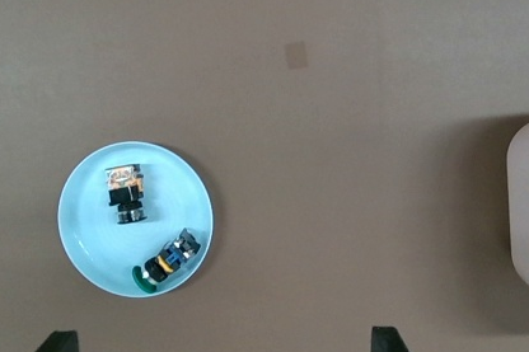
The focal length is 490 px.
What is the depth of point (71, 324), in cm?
61.0
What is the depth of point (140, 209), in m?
0.56
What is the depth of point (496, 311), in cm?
56.9
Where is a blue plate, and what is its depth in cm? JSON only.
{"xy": [104, 248], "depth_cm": 59.4}
